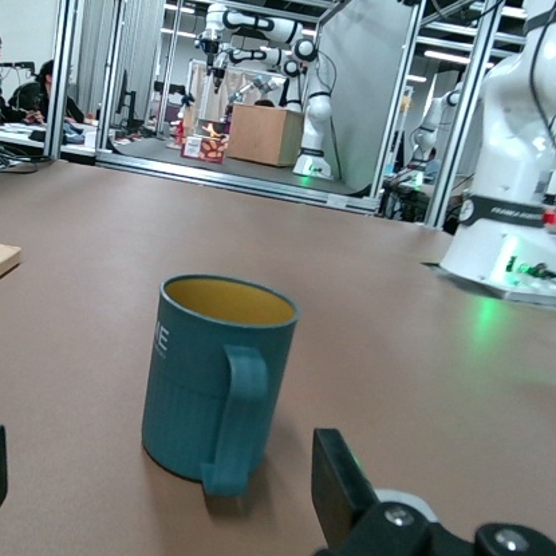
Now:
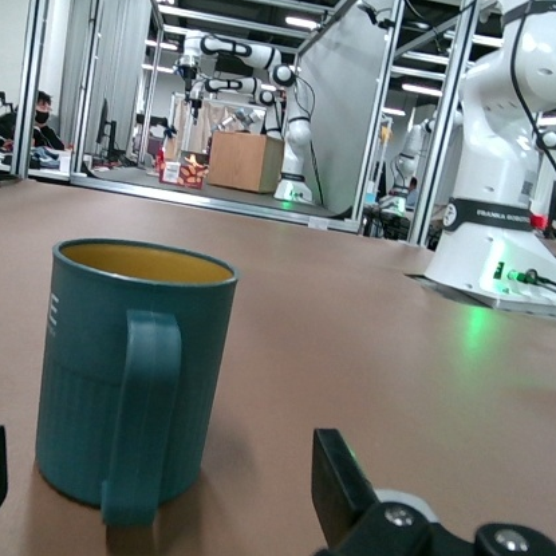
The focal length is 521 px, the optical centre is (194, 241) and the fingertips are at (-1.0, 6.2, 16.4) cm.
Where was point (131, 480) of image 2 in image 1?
[230, 465]
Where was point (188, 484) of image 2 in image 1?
[258, 464]
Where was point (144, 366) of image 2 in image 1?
[243, 390]
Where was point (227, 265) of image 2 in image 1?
[287, 300]
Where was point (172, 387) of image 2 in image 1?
[261, 405]
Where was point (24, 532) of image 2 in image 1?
[148, 500]
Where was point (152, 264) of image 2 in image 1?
[236, 303]
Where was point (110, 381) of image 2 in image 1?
[209, 394]
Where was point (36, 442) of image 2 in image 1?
[142, 431]
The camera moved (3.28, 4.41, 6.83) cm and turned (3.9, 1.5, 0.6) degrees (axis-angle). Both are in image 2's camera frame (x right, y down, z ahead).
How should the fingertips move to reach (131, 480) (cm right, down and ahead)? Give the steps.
Same point in image 1: (230, 465)
Lens distortion: small
Without the rotation = (230, 465) rotated by (-3.9, -1.5, -0.6) degrees = (220, 508)
Parallax in x = 220 - 131 = 89 px
Pixels from centre = 220 - 194 = 26 px
Depth = (focal length * move right - pixels from centre * move ahead) / parallax = (521 * 3.28 - 26 * 6.83) / 89 = (1708.88 - 177.58) / 89 = 1531.3 / 89 = 17.2 cm
Right of the camera = (x - centre x) * depth / focal length = (131 - 194) * 17.2 / 521 = -2.1 cm
Down from the camera = (y - centre y) * depth / focal length = (480 - 241) * 17.2 / 521 = 7.9 cm
From the fingertips = (right, down, depth) - fingertips = (-2.1, 7.9, 17.2) - (-1.0, 6.2, 16.4) = (-1.1, 1.7, 0.8) cm
Between the fingers? maybe
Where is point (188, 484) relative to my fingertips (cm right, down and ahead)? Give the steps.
Same point in image 1: (258, 464)
Lens distortion: small
Without the rotation = (258, 464) rotated by (-3.9, -1.5, -0.6) degrees = (249, 506)
Parallax in x = 249 - 188 = 61 px
Pixels from centre = 249 - 194 = 55 px
Depth = (focal length * move right - pixels from centre * move ahead) / parallax = (521 * 3.28 - 55 * 6.83) / 61 = (1708.88 - 375.65) / 61 = 1333.23 / 61 = 21.9 cm
Right of the camera = (x - centre x) * depth / focal length = (188 - 194) * 21.9 / 521 = -0.3 cm
Down from the camera = (y - centre y) * depth / focal length = (484 - 241) * 21.9 / 521 = 10.2 cm
From the fingertips = (right, down, depth) - fingertips = (-0.3, 10.2, 21.9) - (-1.0, 6.2, 16.4) = (0.7, 4.0, 5.5) cm
Between the fingers? no
